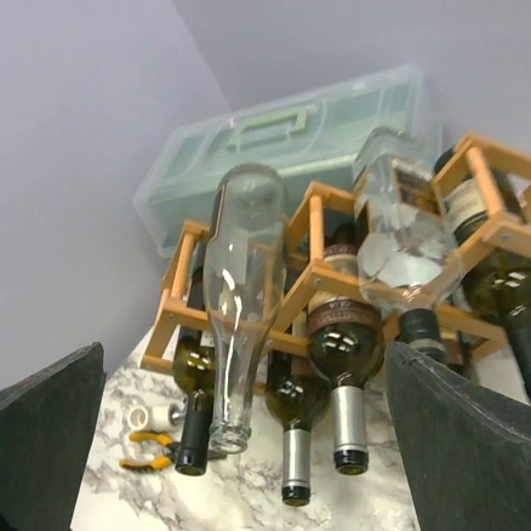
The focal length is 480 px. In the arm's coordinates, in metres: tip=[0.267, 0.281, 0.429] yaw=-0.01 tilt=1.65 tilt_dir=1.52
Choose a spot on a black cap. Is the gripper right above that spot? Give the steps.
Black cap: at (352, 461)
Where the gripper would land: below the image
Error right in the image ≈ -0.025 m
Error up in the image ≈ 0.080 m
Image right, in the arm's axes = (cos(yaw), sin(yaw)) = (cos(-0.01), sin(-0.01)) = (1.000, -0.010)
Image up, in the arm's axes = (-sin(yaw), cos(yaw)) = (0.010, 1.000)
Move = error right × image right + error up × image up = -0.025 × (1.000, -0.010) + 0.080 × (0.010, 1.000) = (-0.024, 0.080) m
New position = tip + move = (0.267, 0.281) + (-0.024, 0.080) = (0.243, 0.361) m
Length of the move = √((-0.024)² + 0.080²) = 0.084 m
Lined up (within 0.02 m)? 0.084 ≥ 0.02, so no
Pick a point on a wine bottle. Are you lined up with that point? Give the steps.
Wine bottle: at (298, 394)
Where the gripper would land: below the image
Error right in the image ≈ -0.083 m
Error up in the image ≈ 0.189 m
Image right, in the arm's axes = (cos(yaw), sin(yaw)) = (cos(-0.01), sin(-0.01)) = (1.000, -0.010)
Image up, in the arm's axes = (-sin(yaw), cos(yaw)) = (0.010, 1.000)
Move = error right × image right + error up × image up = -0.083 × (1.000, -0.010) + 0.189 × (0.010, 1.000) = (-0.081, 0.190) m
New position = tip + move = (0.267, 0.281) + (-0.081, 0.190) = (0.186, 0.471) m
Length of the move = √((-0.081)² + 0.190²) = 0.207 m
Lined up (within 0.02 m)? 0.207 ≥ 0.02, so no
